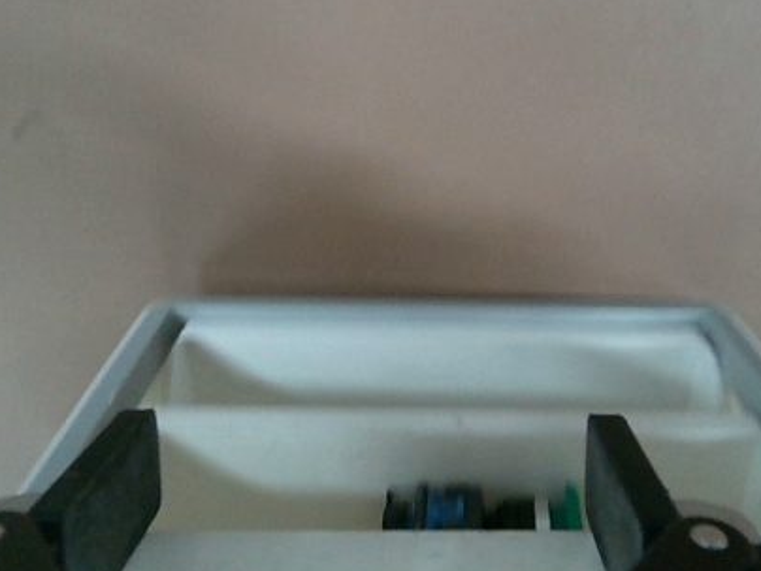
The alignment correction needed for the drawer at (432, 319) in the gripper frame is 17mm right and 21mm down.
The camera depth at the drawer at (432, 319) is 350mm.
